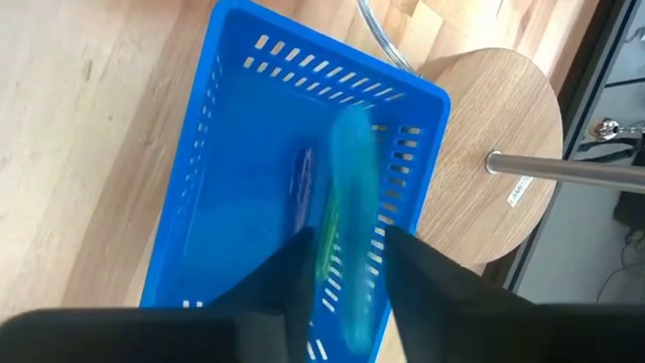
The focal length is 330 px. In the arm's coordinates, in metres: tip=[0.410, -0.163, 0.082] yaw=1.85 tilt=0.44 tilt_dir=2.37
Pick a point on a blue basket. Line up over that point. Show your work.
Blue basket: pixel (252, 202)
Going straight down, the gripper lands at: (279, 195)
Error right in the picture: about -0.016 m
Error up in the picture: about -0.003 m
Picture right, in the arm's axes = (cos(yaw), sin(yaw)) = (cos(1.85), sin(1.85)) = (-0.276, 0.961)
Picture up, in the arm's axes = (-sin(yaw), cos(yaw)) = (-0.961, -0.276)
Move = error right * picture right + error up * picture up = -0.016 * (-0.276, 0.961) + (-0.003) * (-0.961, -0.276) = (0.007, -0.015) m
Target = tip + move = (0.410, -0.163) + (0.007, -0.015) = (0.417, -0.178) m
Length of the move = sqrt(0.007^2 + (-0.015)^2) = 0.017 m
Lined up before moving (within 0.02 m)? 0.017 < 0.02, so yes
